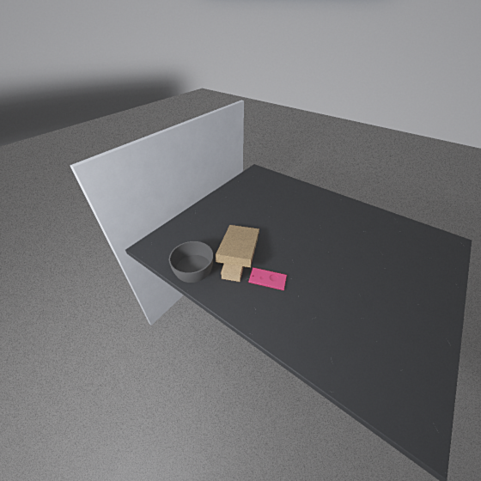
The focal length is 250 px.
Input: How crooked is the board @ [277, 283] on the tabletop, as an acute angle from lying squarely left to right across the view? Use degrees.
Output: 16
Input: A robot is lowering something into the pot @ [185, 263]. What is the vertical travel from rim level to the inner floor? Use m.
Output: 0.067
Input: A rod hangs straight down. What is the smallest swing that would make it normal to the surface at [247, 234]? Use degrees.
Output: 11
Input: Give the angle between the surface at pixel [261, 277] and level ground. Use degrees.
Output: 0
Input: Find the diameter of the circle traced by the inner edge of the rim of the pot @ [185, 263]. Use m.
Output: 0.161
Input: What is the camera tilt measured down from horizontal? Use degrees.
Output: 44
